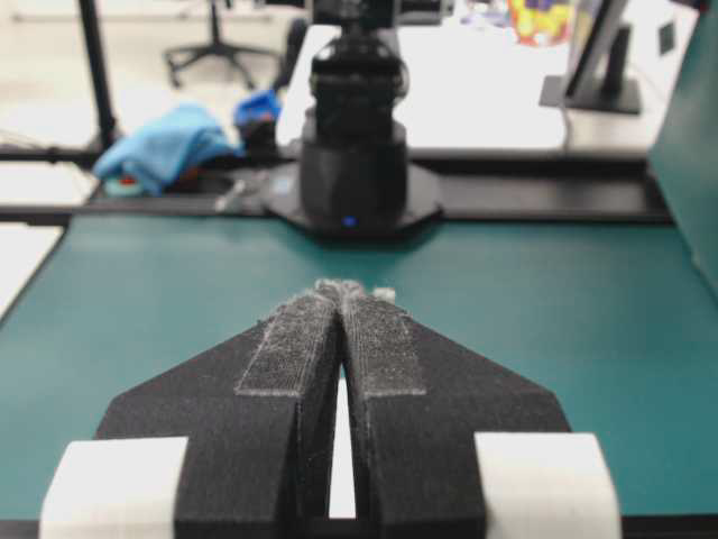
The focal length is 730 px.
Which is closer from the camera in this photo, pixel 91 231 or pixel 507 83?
pixel 91 231

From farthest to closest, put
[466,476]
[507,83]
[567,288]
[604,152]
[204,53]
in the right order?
[204,53] > [507,83] > [604,152] > [567,288] > [466,476]

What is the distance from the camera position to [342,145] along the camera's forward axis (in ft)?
2.54

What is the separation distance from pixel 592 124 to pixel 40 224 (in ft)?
2.94

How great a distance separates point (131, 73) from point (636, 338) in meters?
2.98

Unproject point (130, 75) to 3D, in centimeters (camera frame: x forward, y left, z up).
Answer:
(315.8, 97.0, 88.5)

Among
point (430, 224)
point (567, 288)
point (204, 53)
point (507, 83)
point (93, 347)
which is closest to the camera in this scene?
point (93, 347)

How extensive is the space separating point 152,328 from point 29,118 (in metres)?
2.40

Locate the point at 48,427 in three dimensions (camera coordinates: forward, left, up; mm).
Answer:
(554, 233, -112)

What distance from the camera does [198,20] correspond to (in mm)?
3933

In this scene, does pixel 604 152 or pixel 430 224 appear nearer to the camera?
pixel 430 224

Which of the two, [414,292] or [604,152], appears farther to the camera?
[604,152]

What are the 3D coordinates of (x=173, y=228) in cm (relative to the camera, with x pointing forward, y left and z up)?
(82.9, 20.6, 5.9)

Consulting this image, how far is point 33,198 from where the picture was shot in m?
0.92

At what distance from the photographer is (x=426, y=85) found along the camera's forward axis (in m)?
1.37

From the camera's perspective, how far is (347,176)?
30.86 inches

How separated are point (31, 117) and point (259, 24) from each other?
1.52 metres

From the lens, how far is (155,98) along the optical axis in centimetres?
289.0

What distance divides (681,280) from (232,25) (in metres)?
3.52

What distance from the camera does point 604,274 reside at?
754 mm

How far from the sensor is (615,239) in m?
0.82

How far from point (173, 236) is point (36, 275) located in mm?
149

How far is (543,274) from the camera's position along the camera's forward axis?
0.75m
